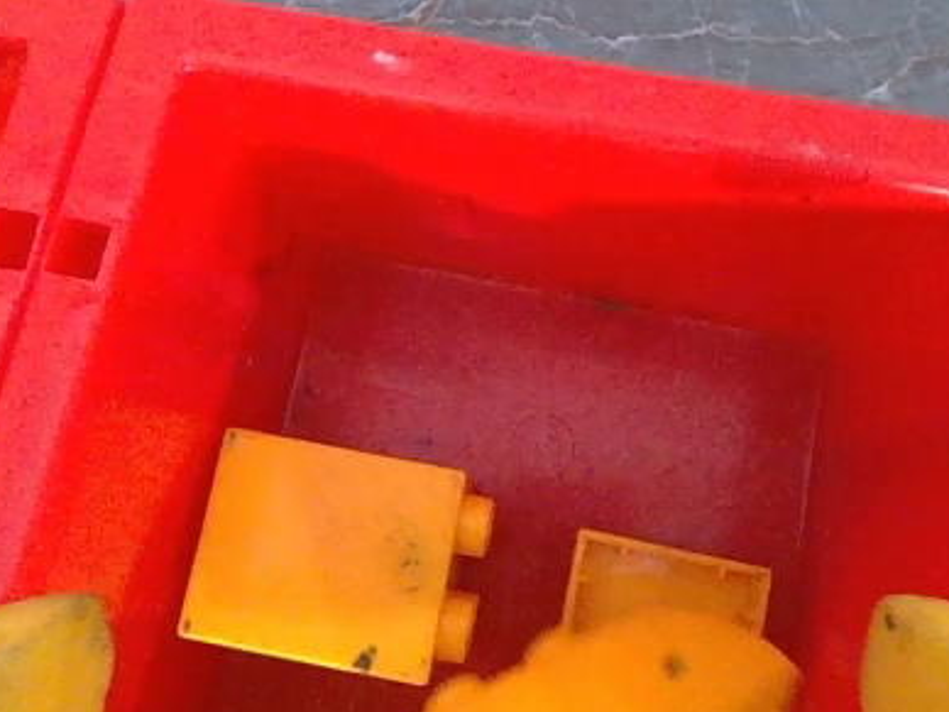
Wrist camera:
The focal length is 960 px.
Q: To move the small yellow plastic brick at x=326, y=541 closer to the middle of the picture, which way would it have to go, left or right?
A: right
Q: Hit the small yellow plastic brick at x=326, y=541 from its left side, as seen in the image: would it move toward the picture's middle?
A: yes
